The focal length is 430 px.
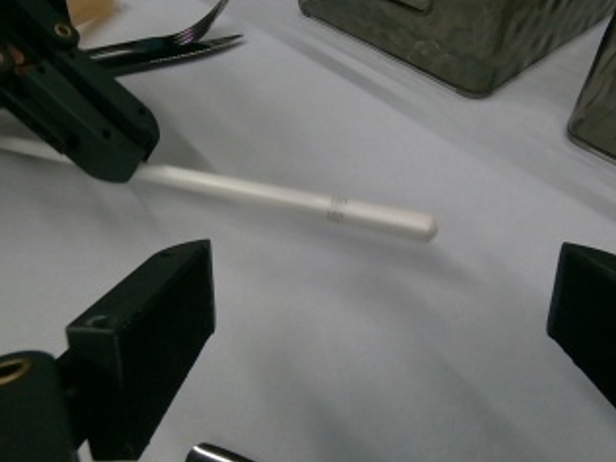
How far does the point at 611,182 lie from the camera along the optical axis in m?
0.161

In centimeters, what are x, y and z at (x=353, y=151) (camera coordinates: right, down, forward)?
(2.1, -3.6, 19.1)

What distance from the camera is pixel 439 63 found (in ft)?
0.682

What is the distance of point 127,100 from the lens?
0.157 m

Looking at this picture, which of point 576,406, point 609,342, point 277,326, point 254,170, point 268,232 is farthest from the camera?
point 254,170

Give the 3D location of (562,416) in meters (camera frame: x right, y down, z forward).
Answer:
(0.070, 0.051, 0.111)

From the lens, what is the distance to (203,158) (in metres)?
0.199

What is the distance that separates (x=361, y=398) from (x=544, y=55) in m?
0.204

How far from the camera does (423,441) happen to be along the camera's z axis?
0.113m

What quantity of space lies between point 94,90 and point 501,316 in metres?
0.158

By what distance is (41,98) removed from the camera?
0.141 m

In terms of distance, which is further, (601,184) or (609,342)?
(601,184)

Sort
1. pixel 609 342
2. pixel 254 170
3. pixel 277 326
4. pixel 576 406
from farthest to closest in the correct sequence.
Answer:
1. pixel 254 170
2. pixel 277 326
3. pixel 576 406
4. pixel 609 342

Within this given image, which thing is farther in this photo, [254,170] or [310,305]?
[254,170]

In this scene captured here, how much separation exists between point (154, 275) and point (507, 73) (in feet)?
0.651

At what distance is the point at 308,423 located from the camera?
4.74 inches

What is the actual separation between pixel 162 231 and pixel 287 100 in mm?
95

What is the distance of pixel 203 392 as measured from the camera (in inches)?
5.13

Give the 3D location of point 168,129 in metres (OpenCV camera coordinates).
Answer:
(-0.069, -0.051, 0.217)

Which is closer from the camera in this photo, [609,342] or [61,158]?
[609,342]

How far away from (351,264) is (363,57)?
0.141m

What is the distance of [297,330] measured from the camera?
13.9cm
